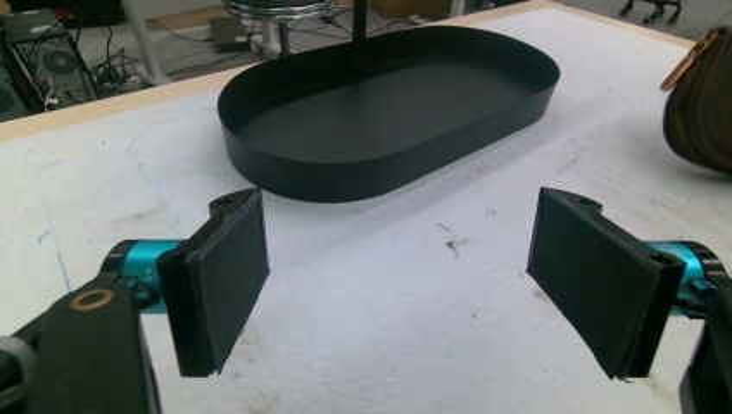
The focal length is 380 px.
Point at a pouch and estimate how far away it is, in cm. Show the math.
Pixel: (703, 104)
Endpoints: (697, 42), (697, 164)
Span in the image = 164 - 42 = 122 px
Physical span: about 8.2 cm
Depth = focal length * physical span / span in the image = 380 * 8.2 / 122 = 25.5 cm
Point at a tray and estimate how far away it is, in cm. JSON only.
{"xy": [389, 164], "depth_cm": 22.3}
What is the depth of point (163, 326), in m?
0.165
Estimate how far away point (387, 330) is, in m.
0.170
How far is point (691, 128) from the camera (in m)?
0.253
